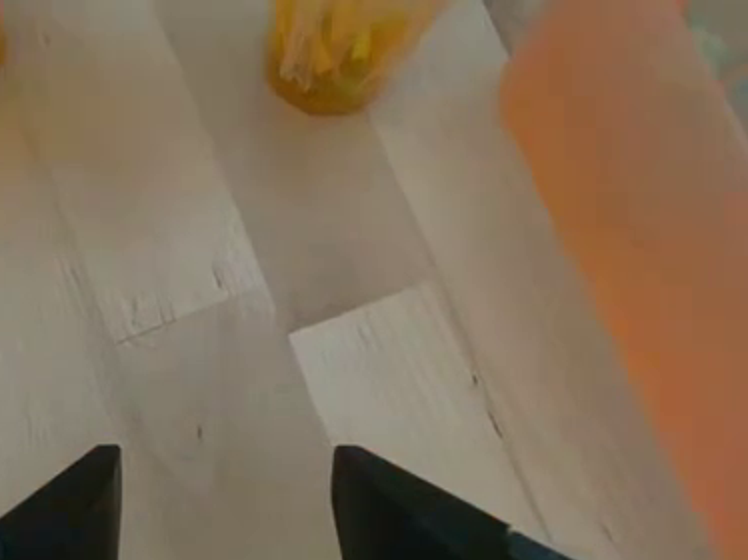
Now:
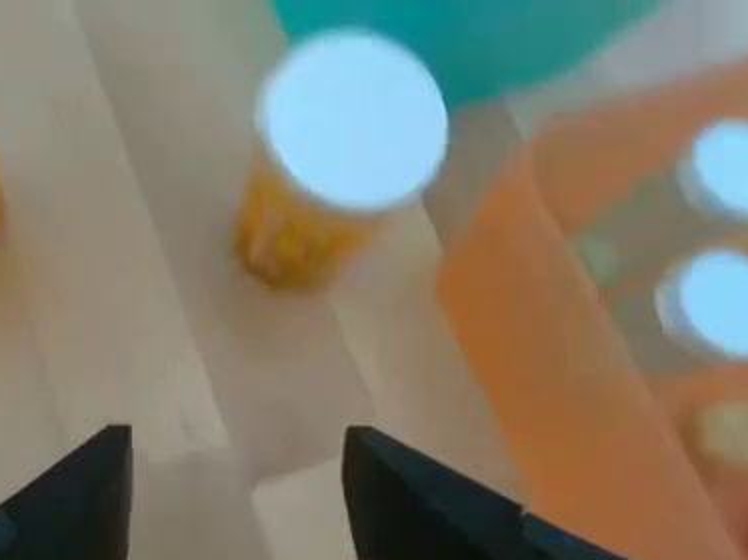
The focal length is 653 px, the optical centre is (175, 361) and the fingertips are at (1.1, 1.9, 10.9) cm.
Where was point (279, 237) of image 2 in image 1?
[311, 46]
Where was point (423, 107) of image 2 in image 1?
out of view
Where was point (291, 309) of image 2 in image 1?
[329, 134]
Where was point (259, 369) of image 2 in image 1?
[295, 206]
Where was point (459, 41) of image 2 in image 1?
out of view
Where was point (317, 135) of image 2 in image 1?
out of view
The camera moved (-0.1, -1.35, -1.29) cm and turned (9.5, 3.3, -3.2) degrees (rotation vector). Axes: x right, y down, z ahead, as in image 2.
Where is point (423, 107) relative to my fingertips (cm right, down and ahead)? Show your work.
Same point in image 1: out of view, so can't triangulate
Estimated depth ~ 15.1 cm
Right of the camera = (x - centre x) * depth / focal length = (423 - 175) * 15.1 / 653 = 5.7 cm
Down from the camera = (y - centre y) * depth / focal length = (107 - 361) * 15.1 / 653 = -5.9 cm
Offset = (right, down, depth) - fingertips = (5.7, -5.9, 15.1) - (1.1, 1.9, 10.9) = (4.6, -7.8, 4.2) cm
Between the fingers? no
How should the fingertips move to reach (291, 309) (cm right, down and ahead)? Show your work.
Same point in image 1: (329, 134)
Lens distortion: small
Corrected for the turn = (329, 134) rotated by (-9.5, -3.3, 3.2) degrees = (293, 259)
Parallax in y = 259 - 309 = -50 px
Pixels from centre = 259 - 361 = -102 px
Depth = (focal length * move down - pixels from centre * move ahead) / parallax = (653 * (-1.35) - (-102) * (-1.29)) / (-50) = (-881.55 - 131.58) / (-50) = -1013.13 / (-50) = 20.3 cm
Right of the camera = (x - centre x) * depth / focal length = (291 - 175) * 20.3 / 653 = 3.6 cm
Down from the camera = (y - centre y) * depth / focal length = (309 - 361) * 20.3 / 653 = -1.6 cm
Offset = (right, down, depth) - fingertips = (3.6, -1.6, 20.3) - (1.1, 1.9, 10.9) = (2.5, -3.5, 9.4) cm
Between the fingers? no
